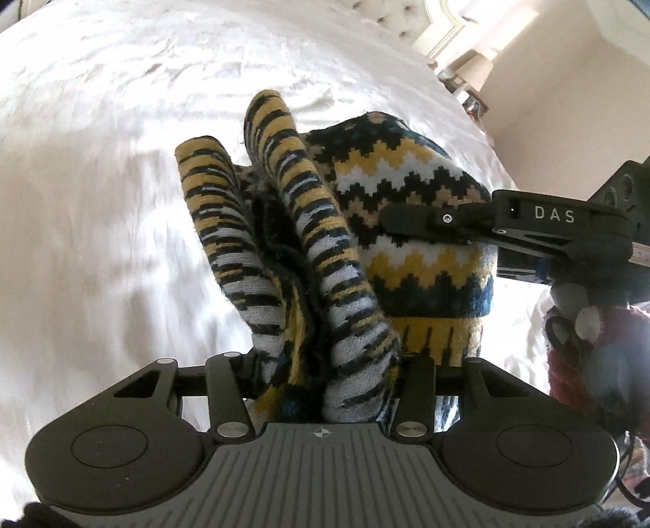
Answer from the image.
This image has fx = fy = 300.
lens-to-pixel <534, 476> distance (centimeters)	4
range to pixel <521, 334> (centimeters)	51
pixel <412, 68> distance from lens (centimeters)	109
